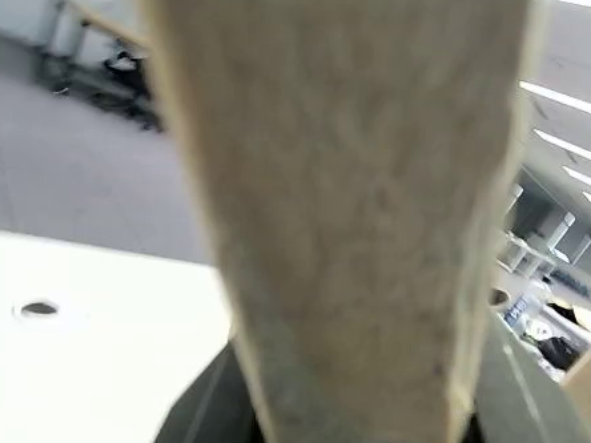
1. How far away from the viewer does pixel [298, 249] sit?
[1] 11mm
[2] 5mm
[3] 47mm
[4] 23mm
[3] 47mm
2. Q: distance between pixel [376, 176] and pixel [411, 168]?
4mm
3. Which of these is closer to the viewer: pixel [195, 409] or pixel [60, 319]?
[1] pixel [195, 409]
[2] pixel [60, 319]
[1] pixel [195, 409]
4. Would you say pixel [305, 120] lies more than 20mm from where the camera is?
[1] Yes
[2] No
[1] Yes
